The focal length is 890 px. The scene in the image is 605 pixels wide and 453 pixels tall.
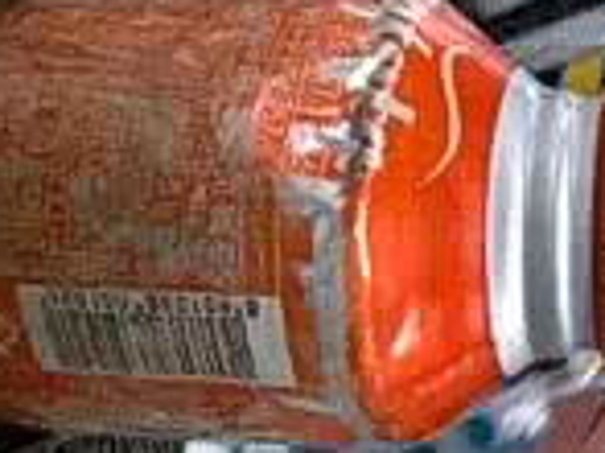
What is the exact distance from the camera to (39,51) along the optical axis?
143 millimetres

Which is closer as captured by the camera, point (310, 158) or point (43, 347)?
point (310, 158)

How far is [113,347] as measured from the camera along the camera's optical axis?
133mm

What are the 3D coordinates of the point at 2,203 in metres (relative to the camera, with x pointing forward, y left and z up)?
(0.137, 0.040, 0.003)

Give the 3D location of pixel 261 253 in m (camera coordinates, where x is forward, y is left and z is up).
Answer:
(0.117, 0.005, -0.003)

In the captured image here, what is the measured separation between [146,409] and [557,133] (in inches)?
2.83

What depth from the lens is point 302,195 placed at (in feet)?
0.37

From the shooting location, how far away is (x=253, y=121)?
0.393ft

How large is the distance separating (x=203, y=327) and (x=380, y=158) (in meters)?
0.03

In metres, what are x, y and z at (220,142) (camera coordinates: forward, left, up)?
(0.121, 0.010, 0.011)

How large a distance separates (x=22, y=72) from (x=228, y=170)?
1.60 inches

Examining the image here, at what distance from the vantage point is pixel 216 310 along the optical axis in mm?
122

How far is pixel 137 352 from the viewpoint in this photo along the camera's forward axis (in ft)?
0.43

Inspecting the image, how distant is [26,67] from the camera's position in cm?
14.2

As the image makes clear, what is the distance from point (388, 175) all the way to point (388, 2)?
0.03m

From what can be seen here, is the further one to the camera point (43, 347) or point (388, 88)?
point (43, 347)

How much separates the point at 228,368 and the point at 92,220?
0.03m

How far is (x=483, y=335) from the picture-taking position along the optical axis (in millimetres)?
126

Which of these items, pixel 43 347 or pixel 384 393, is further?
pixel 43 347

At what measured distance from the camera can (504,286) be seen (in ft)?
0.41

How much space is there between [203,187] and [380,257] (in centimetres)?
2.5
